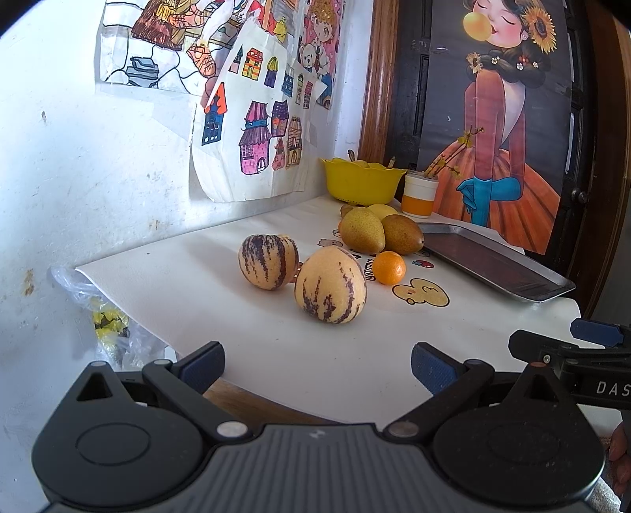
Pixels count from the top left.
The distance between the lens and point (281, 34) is 35.2 cm.
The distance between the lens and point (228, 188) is 33.5 cm.
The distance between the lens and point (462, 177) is 89.4 cm.
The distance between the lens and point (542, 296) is 27.5 cm.
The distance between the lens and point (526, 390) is 6.6 cm.
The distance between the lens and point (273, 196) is 47.4 cm.
